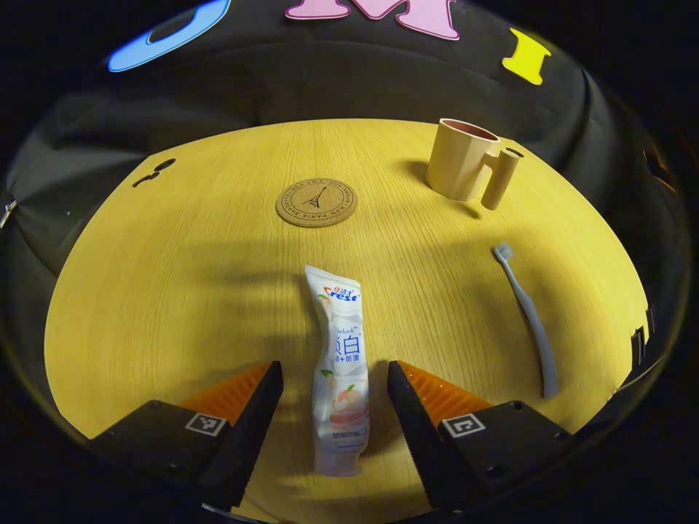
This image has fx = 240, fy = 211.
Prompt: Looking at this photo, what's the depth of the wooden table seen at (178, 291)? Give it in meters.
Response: About 0.176 m from the camera.

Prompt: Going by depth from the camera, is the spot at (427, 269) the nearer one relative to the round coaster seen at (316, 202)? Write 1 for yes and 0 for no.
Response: 1

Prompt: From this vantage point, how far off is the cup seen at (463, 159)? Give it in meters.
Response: Somewhere near 0.220 m.

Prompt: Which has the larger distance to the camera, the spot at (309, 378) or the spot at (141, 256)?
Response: Probably the spot at (141, 256).

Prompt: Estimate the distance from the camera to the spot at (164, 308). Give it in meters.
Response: Roughly 0.164 m from the viewpoint.

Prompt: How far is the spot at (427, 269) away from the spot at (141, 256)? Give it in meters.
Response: They're about 0.321 m apart.

